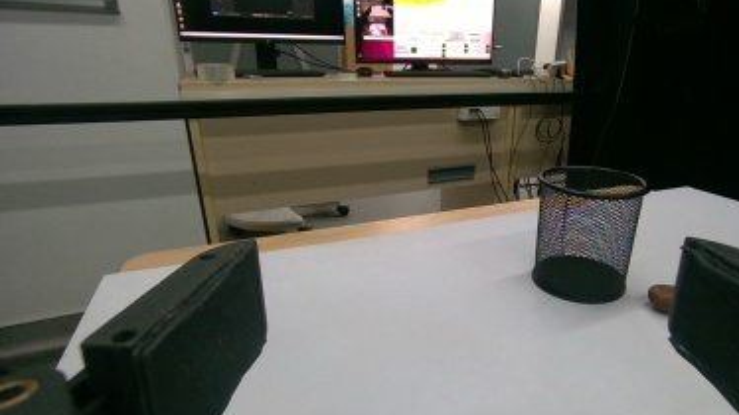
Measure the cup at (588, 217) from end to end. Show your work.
Physical span ≈ 12.6 cm
Opposite edges: (576, 301), (596, 166)
Span in the image = √((596 - 576)² + (301 - 166)²) = 136 px
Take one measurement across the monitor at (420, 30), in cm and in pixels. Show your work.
Physical span ≈ 59.3 cm
Opposite edges: (356, 30), (492, 30)
Span in the image = 492 - 356 = 136 px
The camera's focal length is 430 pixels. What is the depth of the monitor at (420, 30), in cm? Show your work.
Distance = focal length × physical span / span in the image = 430 × 59.3 / 136 = 187.5 cm
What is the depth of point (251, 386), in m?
0.261
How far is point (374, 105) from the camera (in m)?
1.172
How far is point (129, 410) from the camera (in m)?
0.054
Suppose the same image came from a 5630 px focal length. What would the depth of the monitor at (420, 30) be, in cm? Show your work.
Distance = focal length × physical span / span in the image = 5630 × 59.3 / 136 = 2454.8 cm
